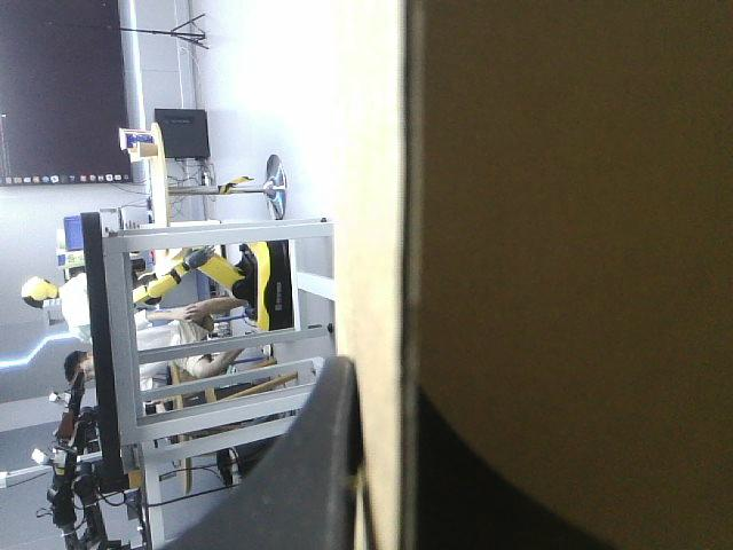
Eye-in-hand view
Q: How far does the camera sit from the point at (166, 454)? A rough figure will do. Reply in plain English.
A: Looks like 1.3 metres.
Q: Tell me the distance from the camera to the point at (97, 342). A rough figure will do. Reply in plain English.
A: 1.1 metres or so.
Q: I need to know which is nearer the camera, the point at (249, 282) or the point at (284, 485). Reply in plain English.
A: The point at (284, 485) is closer.
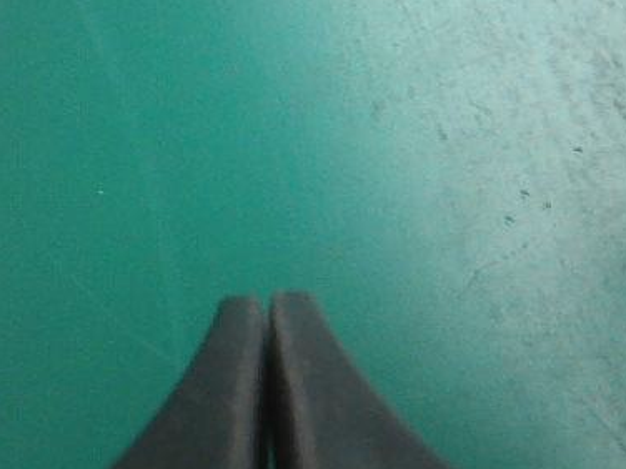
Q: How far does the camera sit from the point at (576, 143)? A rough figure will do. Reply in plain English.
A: Looks like 0.4 metres.
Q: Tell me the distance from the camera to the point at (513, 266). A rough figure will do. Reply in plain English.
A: 0.4 metres or so.
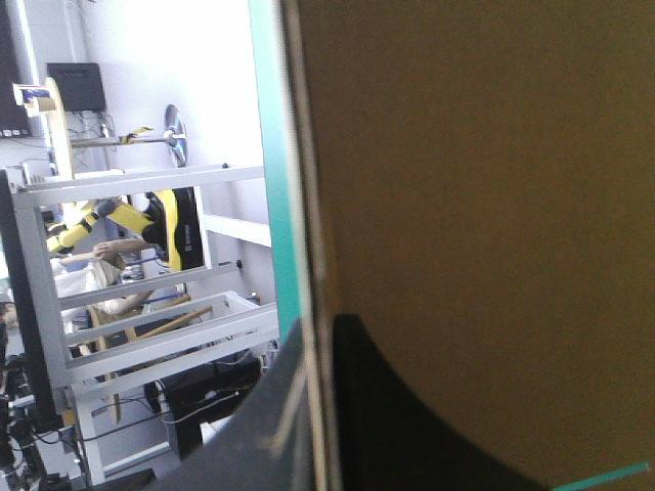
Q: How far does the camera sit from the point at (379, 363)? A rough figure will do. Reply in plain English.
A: Looks like 0.1 metres.
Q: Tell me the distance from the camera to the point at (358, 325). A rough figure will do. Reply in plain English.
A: 0.1 metres or so.
